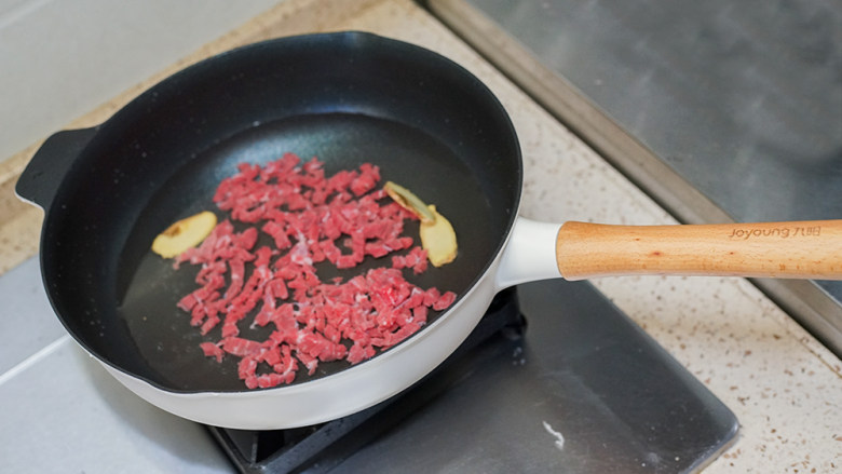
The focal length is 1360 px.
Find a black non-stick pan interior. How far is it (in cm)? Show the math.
Pixel: (261, 127)
Endpoints: (44, 267), (488, 92)
Span in the image = sqrt((488 - 44)**2 + (267 - 92)**2) = 477 px
Real span ~ 27.0 cm
Depth = focal length * real span / span in the image = 1360 * 27.0 / 477 = 77.0 cm
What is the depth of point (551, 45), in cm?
82.1
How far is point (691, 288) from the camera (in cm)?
72.4
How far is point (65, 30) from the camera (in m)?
0.810
